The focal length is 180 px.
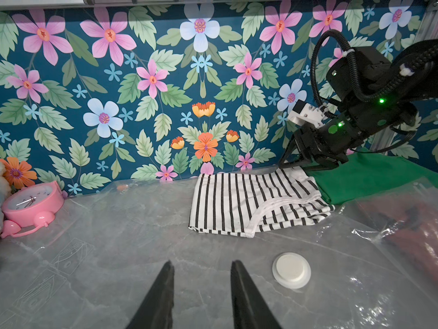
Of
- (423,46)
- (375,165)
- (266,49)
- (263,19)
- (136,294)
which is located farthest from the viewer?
(375,165)

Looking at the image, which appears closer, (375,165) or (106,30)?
(106,30)

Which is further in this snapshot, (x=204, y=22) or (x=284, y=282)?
(x=204, y=22)

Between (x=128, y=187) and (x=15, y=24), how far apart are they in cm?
37.1

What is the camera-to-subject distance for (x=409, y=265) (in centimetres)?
31.2

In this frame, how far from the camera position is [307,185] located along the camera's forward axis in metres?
0.46

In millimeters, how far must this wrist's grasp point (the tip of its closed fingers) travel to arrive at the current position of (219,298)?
214

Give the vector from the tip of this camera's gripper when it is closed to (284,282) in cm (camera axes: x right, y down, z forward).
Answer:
(10.3, 11.4, 18.5)

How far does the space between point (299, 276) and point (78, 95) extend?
1.766 feet

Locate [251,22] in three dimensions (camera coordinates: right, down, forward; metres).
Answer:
(0.071, -0.296, 0.415)

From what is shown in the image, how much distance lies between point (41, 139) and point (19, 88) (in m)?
0.11

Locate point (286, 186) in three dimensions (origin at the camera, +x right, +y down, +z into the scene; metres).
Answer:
(0.167, 0.052, 0.477)

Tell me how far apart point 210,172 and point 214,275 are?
0.978 ft

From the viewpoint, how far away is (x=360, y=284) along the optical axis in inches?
11.25

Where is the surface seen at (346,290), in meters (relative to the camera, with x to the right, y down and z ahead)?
(0.182, 0.171, 0.276)

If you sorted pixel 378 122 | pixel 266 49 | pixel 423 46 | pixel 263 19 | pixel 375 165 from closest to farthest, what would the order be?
pixel 423 46
pixel 378 122
pixel 263 19
pixel 266 49
pixel 375 165

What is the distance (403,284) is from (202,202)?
1.139ft

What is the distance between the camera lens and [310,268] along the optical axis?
0.30 m

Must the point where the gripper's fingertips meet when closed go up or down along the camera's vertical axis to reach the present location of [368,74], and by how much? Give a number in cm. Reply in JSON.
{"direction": "up", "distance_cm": 17.0}

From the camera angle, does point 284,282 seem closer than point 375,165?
Yes

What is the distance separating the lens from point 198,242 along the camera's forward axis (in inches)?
13.50

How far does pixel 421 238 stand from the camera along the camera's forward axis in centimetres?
35.1

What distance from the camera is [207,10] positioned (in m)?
0.39

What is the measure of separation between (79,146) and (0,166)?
17.1cm

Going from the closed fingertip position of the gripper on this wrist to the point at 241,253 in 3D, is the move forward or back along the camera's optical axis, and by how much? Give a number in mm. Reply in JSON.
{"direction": "forward", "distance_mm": 230}

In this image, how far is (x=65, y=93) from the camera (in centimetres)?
37.8

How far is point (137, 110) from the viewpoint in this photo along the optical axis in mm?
432
